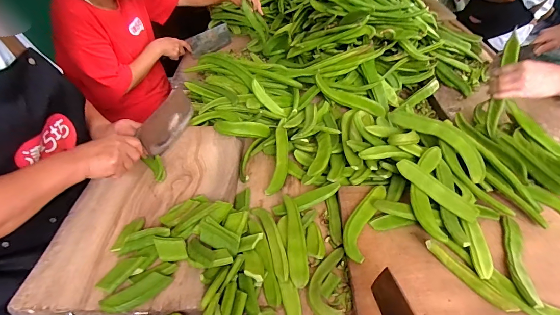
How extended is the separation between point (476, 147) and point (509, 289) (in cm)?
27.9

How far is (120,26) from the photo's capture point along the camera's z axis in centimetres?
96.7

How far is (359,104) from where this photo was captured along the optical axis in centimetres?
86.0

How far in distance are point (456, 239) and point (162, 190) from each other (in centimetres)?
55.3

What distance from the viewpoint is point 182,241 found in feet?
1.741

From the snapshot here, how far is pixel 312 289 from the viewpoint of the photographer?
51.4 cm

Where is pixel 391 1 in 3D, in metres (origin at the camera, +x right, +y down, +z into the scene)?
(0.346, -0.485, 0.982)

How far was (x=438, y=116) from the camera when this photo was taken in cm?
87.8

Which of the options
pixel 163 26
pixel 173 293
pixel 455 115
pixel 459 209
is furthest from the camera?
pixel 163 26

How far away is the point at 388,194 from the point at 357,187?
6.4 cm

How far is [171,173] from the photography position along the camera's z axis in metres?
0.680

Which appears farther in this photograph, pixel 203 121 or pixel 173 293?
pixel 203 121

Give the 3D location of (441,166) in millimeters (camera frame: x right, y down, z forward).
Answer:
(317, 18, 622)

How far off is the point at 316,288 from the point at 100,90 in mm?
872

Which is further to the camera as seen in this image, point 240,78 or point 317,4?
point 317,4

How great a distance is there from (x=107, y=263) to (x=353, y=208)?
17.52 inches

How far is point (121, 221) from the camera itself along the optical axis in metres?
0.593

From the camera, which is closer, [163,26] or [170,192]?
[170,192]

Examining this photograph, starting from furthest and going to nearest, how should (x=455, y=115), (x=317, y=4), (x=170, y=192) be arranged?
(x=317, y=4)
(x=455, y=115)
(x=170, y=192)

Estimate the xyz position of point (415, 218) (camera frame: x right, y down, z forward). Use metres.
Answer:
(0.244, 0.111, 0.571)

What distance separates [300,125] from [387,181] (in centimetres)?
24.3

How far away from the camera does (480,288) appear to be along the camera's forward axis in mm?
489

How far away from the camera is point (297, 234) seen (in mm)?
572
